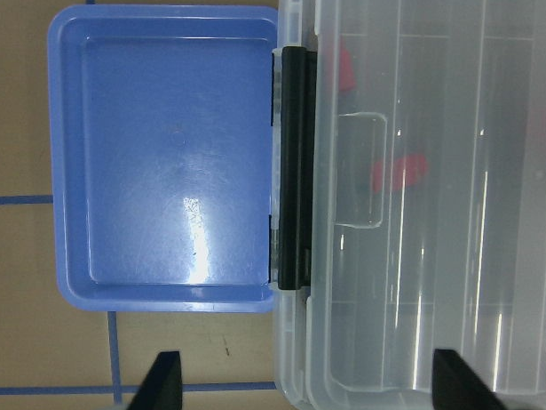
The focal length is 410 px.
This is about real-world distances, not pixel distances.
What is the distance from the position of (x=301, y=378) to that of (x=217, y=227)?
214mm

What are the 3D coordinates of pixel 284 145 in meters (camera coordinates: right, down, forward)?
(0.009, -0.044, 0.304)

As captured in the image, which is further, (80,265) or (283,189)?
(80,265)

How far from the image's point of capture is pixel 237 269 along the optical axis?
491mm

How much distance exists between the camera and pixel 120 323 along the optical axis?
501mm

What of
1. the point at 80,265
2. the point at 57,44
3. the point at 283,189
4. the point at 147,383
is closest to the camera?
the point at 147,383

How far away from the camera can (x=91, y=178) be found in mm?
482

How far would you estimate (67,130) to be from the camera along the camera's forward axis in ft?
1.506

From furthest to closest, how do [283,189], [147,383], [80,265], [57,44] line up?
[80,265] → [57,44] → [283,189] → [147,383]

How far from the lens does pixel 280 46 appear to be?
0.305 m

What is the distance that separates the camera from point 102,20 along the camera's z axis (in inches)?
17.59

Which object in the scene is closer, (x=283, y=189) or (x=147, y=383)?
(x=147, y=383)

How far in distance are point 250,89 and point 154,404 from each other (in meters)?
0.402

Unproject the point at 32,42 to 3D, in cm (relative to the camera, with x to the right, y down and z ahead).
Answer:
(-27.5, -18.6, 47.1)

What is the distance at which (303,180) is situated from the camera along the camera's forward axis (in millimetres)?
308

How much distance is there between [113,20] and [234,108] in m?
0.159

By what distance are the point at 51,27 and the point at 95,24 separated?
0.149ft

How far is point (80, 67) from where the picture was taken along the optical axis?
46.8 centimetres

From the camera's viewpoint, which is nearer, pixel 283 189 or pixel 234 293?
pixel 283 189

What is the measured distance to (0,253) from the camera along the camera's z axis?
49.6cm

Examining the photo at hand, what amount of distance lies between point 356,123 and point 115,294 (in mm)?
340

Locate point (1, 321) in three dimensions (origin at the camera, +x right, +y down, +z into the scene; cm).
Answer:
(-33.2, 14.2, 50.5)

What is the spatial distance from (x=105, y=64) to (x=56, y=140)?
0.335 ft
